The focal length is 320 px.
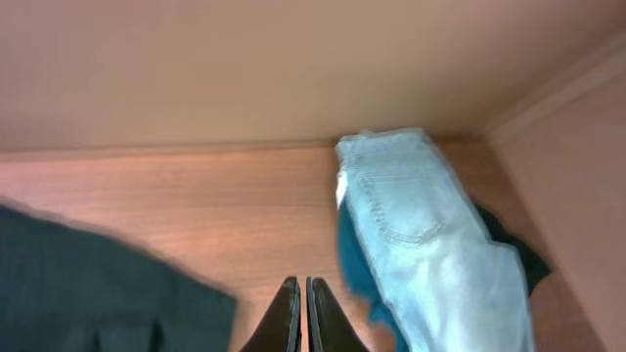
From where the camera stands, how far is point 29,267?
0.403 metres

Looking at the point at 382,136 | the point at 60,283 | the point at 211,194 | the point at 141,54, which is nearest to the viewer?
the point at 141,54

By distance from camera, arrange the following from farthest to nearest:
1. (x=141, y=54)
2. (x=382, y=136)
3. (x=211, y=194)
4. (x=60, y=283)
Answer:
(x=382, y=136) > (x=211, y=194) > (x=60, y=283) > (x=141, y=54)

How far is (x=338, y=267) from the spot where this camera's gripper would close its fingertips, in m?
0.424

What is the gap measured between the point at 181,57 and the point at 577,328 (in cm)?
75.6

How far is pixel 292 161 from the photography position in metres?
0.578

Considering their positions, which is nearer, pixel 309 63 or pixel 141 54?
pixel 141 54

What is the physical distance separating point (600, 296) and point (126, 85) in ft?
2.689

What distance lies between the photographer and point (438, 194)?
55.5 cm

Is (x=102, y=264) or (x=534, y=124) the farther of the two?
(x=534, y=124)

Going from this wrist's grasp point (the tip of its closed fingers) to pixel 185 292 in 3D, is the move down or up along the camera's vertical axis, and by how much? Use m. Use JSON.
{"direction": "down", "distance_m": 0.126}

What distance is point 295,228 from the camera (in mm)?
517

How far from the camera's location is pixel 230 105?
17.97 inches

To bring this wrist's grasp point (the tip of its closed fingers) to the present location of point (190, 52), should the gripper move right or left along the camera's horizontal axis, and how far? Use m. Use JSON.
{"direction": "left", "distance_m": 0.134}

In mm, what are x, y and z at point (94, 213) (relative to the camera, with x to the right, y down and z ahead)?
(-313, 56, 456)

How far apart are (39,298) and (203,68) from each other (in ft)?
1.151

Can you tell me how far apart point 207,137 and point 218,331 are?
0.961 feet

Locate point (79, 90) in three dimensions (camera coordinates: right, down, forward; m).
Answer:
(-0.276, -0.102, 0.377)

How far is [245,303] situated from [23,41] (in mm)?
388

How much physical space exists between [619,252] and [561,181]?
14.2 centimetres

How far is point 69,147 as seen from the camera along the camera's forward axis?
47.6 centimetres

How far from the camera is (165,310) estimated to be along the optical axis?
41.4 centimetres

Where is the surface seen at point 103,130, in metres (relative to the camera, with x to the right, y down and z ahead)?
(-0.299, -0.065, 0.455)

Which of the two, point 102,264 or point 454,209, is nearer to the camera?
point 102,264

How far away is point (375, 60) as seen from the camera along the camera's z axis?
428 millimetres

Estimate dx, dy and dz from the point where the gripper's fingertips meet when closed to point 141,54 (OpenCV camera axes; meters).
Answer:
(-0.185, -0.168, 0.251)

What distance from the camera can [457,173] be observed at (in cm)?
65.8
